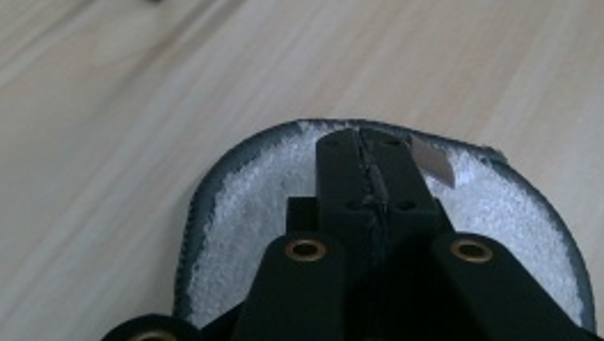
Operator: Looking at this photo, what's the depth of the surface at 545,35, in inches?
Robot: approximately 6 inches
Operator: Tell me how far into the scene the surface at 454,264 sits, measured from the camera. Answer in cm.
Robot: approximately 7 centimetres
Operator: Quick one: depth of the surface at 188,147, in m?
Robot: approximately 0.13 metres
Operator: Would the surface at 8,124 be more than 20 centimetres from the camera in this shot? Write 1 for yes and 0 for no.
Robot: 0
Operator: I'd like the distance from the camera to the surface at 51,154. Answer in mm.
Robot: approximately 129 millimetres
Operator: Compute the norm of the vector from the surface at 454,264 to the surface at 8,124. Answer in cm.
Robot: approximately 12 centimetres
